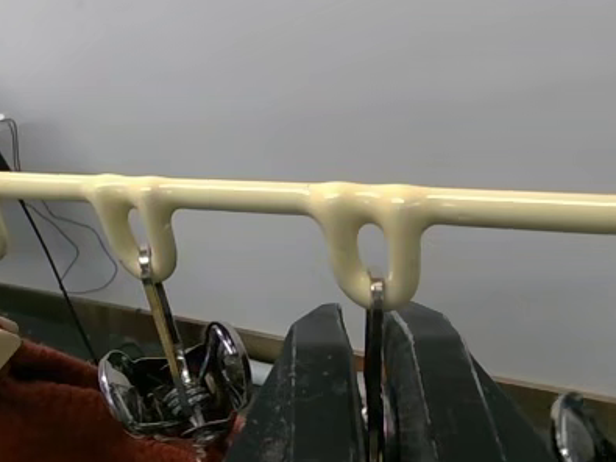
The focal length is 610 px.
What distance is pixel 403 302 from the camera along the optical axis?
0.090 metres

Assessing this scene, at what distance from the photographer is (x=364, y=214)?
8.9 cm

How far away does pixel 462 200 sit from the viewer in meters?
0.089

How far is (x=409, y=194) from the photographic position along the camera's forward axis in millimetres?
89

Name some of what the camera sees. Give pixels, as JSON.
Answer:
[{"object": "hanger bar", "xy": [512, 213]}]

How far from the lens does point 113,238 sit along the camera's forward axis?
105 mm

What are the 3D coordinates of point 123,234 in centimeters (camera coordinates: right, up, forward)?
(-3.2, -0.1, 10.5)

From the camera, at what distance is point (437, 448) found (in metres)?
0.062

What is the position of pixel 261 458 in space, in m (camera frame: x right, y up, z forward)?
(-0.005, -0.024, 0.063)

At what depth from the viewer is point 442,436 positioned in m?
0.063

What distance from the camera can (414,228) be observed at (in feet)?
0.290
